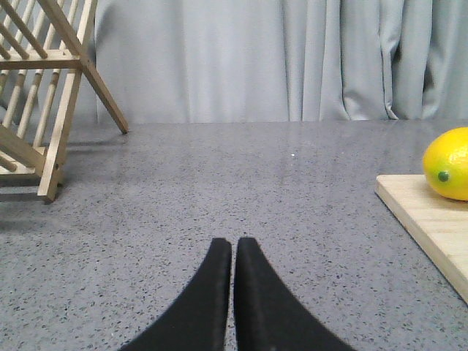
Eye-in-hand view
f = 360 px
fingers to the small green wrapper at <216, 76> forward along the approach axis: Not in frame
